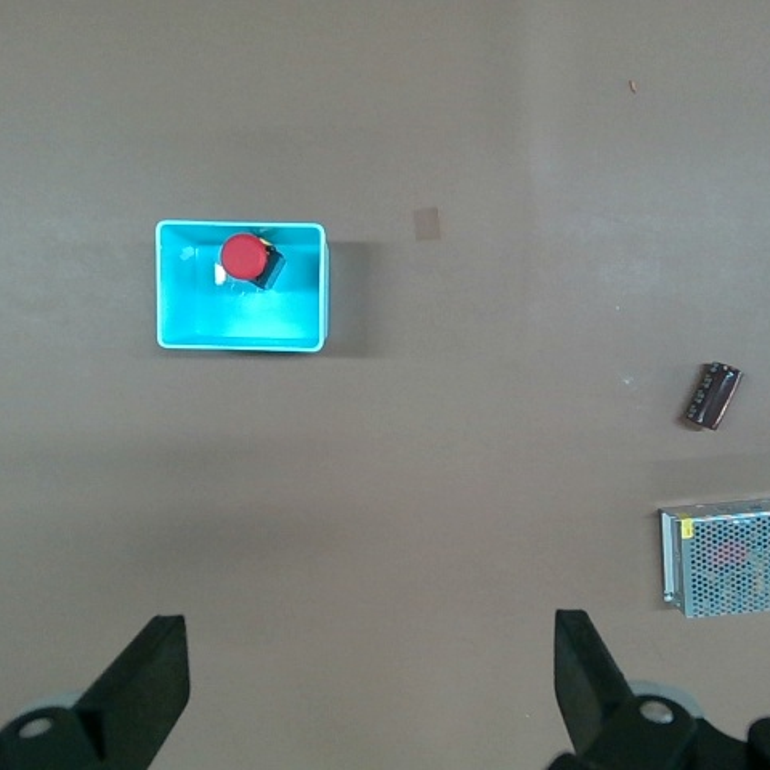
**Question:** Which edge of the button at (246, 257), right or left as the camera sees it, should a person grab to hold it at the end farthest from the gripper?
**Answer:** Left.

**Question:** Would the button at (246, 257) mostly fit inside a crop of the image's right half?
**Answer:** No.

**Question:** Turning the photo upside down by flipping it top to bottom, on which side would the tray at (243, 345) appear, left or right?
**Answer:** Left.

